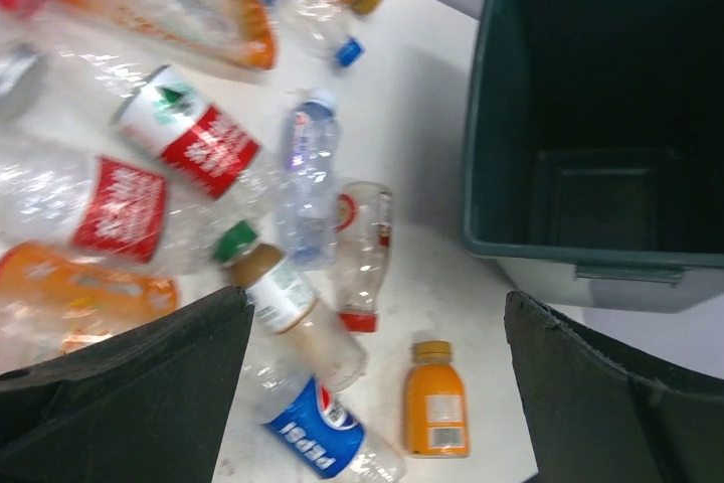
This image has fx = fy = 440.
1. Would denying that the small orange bottle @ (434, 397) is to the right of the green cap @ (239, 235) be a mistake?
A: no B: yes
B
2. To have a horizontal scan of the image reach the small orange bottle @ (434, 397) before the green cap @ (239, 235), should it begin at the left or right edge?
A: right B: left
A
3. Relative to the bin @ (642, 146), is the camera's pointing error a rightward one?
A: no B: yes
A
4. In top-left-origin pixel coordinates, is the y of the small orange bottle @ (434, 397) minus the y of the green cap @ (239, 235) positive or negative?
A: positive B: negative
A
